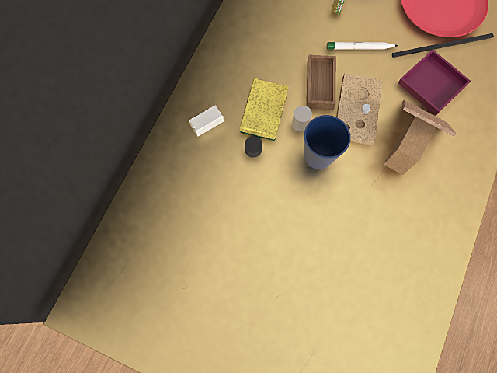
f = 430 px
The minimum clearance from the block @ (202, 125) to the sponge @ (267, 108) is 3.7 centimeters.
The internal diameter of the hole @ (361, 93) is 3.1 centimeters.
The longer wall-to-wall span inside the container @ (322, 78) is 9.7 centimeters.
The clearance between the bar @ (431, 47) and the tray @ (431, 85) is 0.8 centimeters.
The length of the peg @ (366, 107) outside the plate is 1.3 centimeters.
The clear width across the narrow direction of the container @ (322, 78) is 4.4 centimeters.
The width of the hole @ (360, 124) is 2.0 centimeters.
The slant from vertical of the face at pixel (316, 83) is 90 deg.
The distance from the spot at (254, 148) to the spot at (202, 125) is 11.1 centimeters.
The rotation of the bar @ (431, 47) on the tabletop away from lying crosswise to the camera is 13 deg.
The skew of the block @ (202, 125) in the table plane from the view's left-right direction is 32 deg.
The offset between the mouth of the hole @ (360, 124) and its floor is 1.3 centimeters.
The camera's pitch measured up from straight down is 16 deg.
